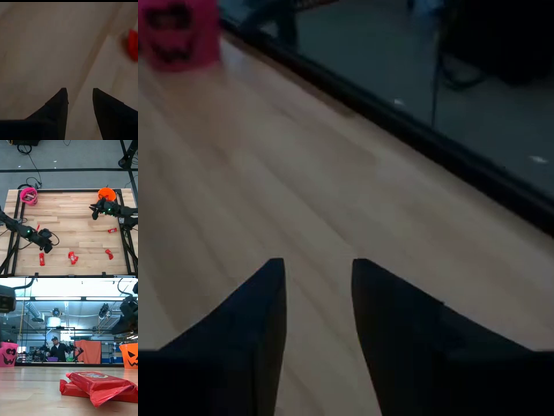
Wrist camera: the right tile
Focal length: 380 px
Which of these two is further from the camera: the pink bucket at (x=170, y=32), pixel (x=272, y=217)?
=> The pink bucket at (x=170, y=32)
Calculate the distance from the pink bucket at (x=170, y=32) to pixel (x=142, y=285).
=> 35.4 cm
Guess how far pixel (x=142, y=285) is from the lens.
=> 26.2 cm
